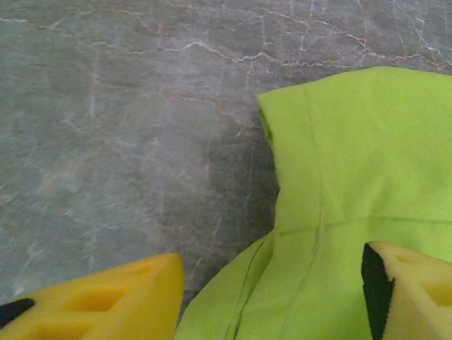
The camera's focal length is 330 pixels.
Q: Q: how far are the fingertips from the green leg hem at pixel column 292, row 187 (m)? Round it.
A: 0.03 m from the fingertips.
